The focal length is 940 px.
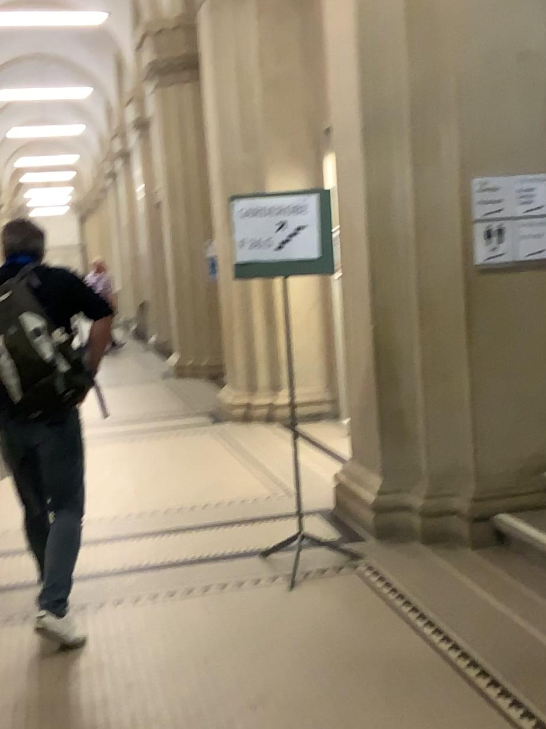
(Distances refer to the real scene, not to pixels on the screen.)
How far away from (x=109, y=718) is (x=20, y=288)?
5.69ft

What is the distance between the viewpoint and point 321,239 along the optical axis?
436cm

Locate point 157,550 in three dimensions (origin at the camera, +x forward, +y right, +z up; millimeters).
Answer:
(4959, -607, -974)

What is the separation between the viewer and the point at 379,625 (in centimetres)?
383

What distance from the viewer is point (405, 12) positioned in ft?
15.3

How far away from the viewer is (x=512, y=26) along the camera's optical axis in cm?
461

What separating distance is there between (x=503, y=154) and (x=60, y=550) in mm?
2816

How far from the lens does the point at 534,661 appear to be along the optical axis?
3.40m

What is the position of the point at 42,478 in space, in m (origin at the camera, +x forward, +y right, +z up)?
(3.91, -0.96, -0.48)

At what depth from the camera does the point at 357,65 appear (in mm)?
4845

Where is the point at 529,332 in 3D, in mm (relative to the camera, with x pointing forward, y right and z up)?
(4813, 1304, 162)

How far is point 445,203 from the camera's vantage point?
4.67 meters

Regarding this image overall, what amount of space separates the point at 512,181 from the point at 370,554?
1978 millimetres

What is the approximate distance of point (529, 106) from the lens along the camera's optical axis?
469 centimetres

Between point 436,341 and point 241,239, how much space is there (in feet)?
3.78

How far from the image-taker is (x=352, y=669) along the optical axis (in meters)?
3.43
